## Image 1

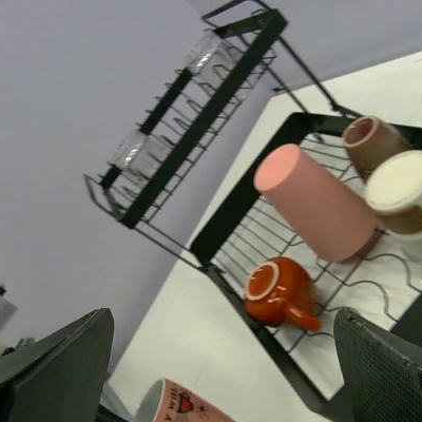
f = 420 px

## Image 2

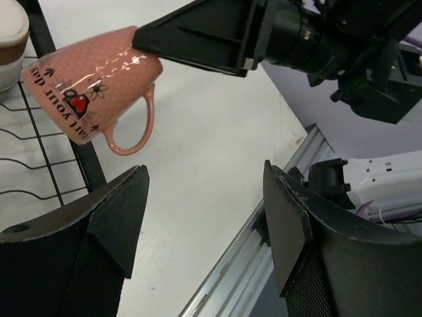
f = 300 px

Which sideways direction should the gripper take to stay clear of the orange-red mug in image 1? left
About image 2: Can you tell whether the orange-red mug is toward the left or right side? left
